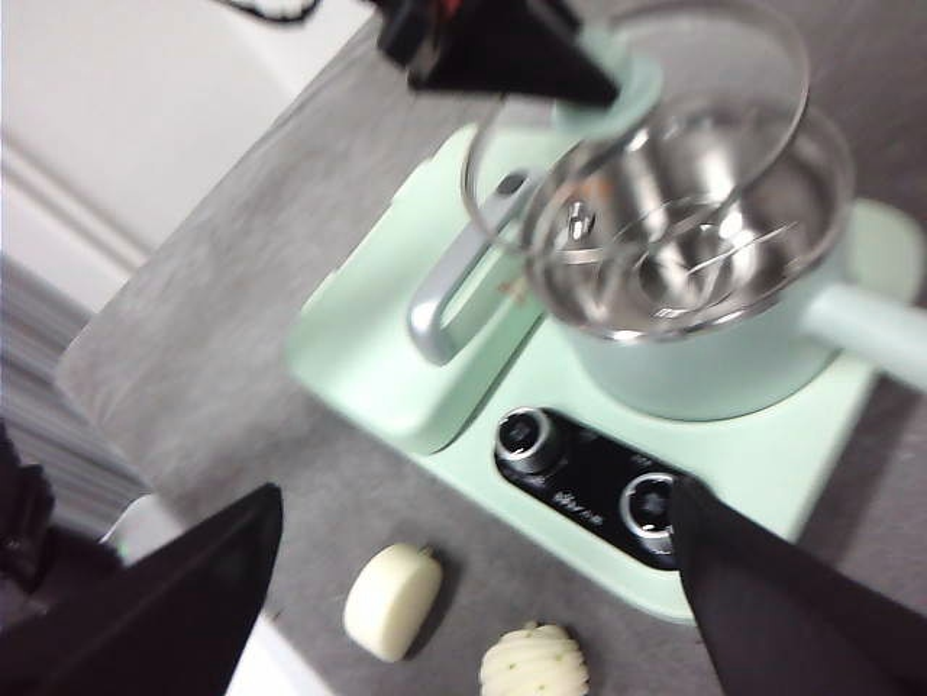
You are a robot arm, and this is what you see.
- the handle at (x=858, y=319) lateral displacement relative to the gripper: Right: 6.2 inches.
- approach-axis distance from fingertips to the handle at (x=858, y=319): 6.0 inches.
